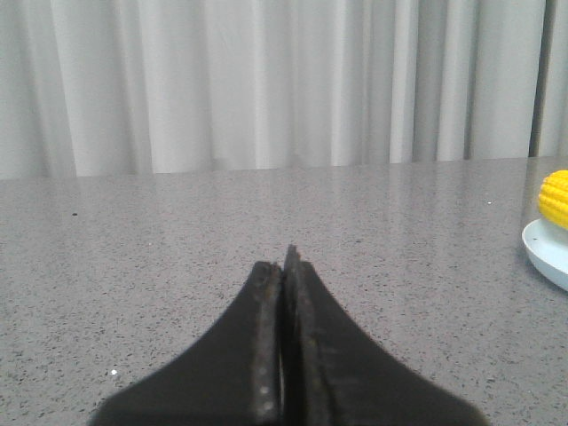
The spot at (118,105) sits 74 centimeters from the camera.
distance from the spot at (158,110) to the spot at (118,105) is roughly 7 centimeters
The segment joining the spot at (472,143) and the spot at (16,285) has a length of 73 centimeters.
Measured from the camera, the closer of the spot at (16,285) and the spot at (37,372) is the spot at (37,372).
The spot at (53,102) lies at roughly 73 centimeters from the camera.
